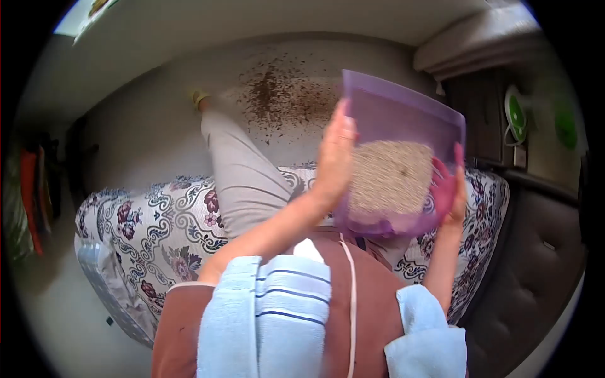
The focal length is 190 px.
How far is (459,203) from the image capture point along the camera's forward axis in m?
0.261

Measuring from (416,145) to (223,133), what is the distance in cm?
43.9

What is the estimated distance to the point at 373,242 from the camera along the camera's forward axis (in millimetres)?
395

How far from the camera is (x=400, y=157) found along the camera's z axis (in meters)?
0.303

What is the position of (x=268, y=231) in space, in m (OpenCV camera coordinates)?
(-0.040, 0.044, 0.262)

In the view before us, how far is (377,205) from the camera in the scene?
13.11 inches

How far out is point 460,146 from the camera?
10.12 inches

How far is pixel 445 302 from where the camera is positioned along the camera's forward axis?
0.259 metres

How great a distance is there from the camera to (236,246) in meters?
0.273

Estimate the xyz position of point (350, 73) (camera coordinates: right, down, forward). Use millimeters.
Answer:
(76, -181, 227)

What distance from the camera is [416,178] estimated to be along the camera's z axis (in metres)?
0.311

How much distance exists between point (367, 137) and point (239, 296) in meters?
0.293

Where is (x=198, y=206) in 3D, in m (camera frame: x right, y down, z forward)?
(-0.273, 0.019, 0.484)

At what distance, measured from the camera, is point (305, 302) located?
15.1 centimetres

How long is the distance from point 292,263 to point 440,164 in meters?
0.340

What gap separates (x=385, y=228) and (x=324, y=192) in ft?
0.556

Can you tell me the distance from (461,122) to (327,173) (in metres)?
0.295
